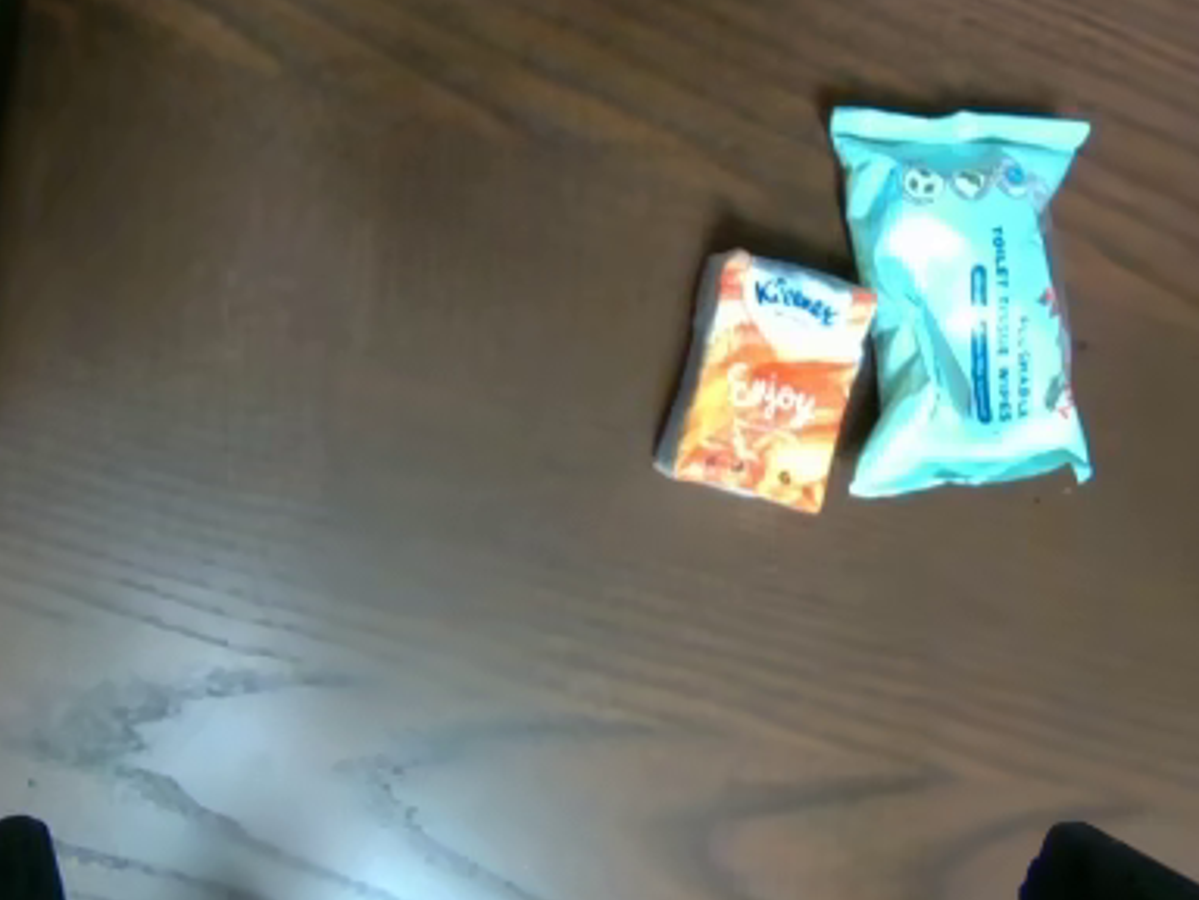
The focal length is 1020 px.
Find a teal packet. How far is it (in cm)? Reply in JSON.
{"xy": [953, 179], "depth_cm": 31.0}
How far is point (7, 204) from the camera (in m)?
0.300
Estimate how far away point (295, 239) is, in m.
0.314
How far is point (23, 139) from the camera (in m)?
0.299
